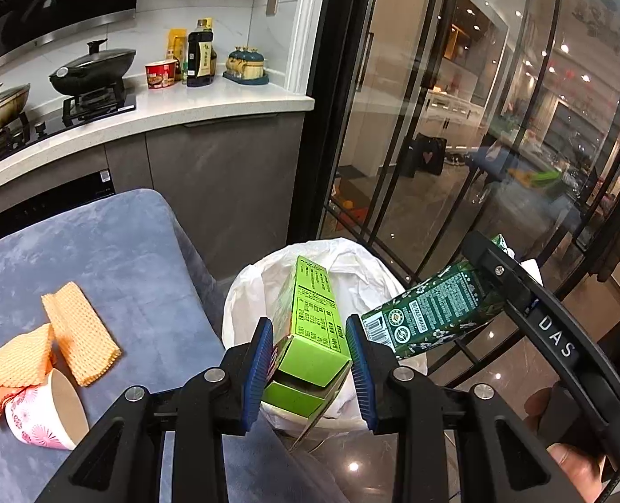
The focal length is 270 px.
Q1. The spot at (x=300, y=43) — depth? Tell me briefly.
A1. Looks like 0.697 metres.

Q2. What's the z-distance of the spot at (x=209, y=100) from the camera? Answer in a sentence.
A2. It's about 0.663 metres away.

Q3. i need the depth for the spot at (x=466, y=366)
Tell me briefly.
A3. Looks like 0.626 metres.

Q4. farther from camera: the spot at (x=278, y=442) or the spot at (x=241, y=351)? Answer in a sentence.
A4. I think the spot at (x=278, y=442).

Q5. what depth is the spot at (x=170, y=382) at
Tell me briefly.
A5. Close to 0.223 metres.

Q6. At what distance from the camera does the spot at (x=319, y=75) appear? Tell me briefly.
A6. 0.758 metres, roughly.

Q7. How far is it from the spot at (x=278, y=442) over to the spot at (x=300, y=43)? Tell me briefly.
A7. approx 0.982 metres

